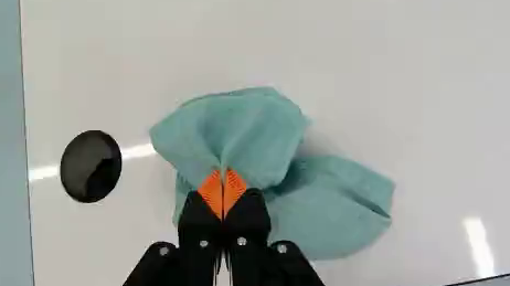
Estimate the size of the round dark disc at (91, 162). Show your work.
Actual span ≈ 8.6 cm
Endpoints: (91, 130), (91, 202)
Span in the image = 202 - 130 = 72 px
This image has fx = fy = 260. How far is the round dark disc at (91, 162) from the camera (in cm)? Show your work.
Distance = focal length * actual span / span in the image = 260 * 8.6 / 72 = 31.1 cm
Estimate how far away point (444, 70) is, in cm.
25.1
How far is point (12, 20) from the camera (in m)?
1.441
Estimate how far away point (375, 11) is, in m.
0.276
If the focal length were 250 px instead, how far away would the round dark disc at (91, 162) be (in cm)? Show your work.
Distance = focal length * actual span / span in the image = 250 * 8.6 / 72 = 29.9 cm
